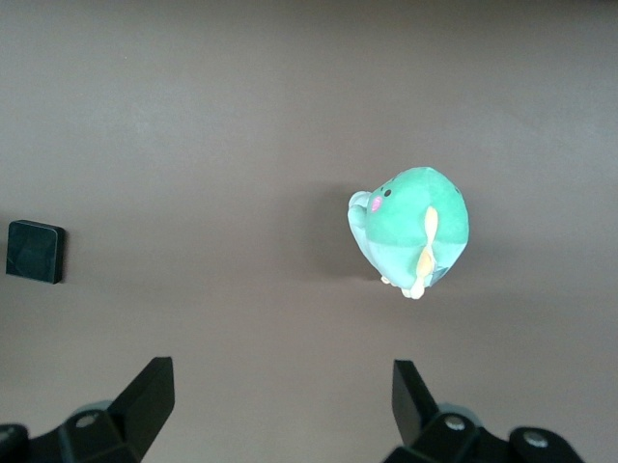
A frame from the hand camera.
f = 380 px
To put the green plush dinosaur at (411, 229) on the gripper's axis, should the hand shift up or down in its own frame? up
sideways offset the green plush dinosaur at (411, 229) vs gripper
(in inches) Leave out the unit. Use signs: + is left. -4.2
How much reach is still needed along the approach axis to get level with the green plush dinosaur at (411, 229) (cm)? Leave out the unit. 19.2
